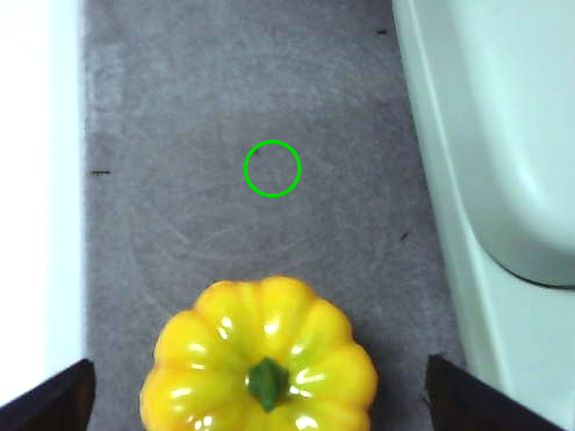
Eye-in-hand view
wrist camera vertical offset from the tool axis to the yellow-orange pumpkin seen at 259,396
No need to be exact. down 3 cm
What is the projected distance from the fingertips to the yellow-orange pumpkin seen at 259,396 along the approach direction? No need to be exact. about 3 cm
